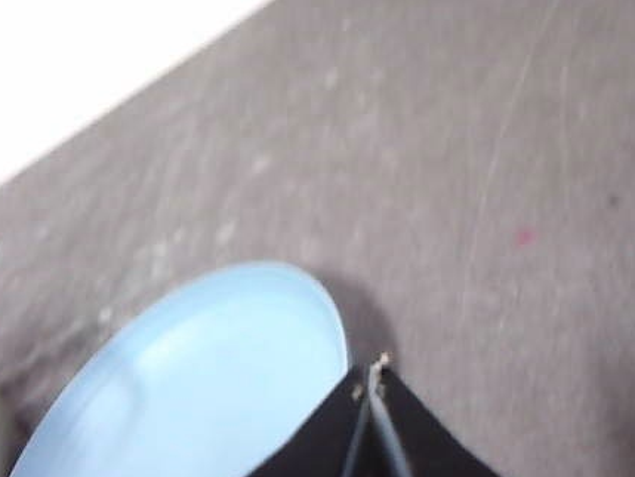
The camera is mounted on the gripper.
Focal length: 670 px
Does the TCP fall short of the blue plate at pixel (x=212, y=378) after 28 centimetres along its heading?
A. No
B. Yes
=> A. No
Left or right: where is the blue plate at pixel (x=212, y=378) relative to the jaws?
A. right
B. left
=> B. left
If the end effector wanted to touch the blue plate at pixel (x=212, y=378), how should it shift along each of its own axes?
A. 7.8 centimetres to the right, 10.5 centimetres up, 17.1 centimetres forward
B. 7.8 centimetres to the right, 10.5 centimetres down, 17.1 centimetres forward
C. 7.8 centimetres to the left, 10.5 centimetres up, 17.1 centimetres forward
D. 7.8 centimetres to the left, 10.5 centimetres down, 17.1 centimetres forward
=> D. 7.8 centimetres to the left, 10.5 centimetres down, 17.1 centimetres forward
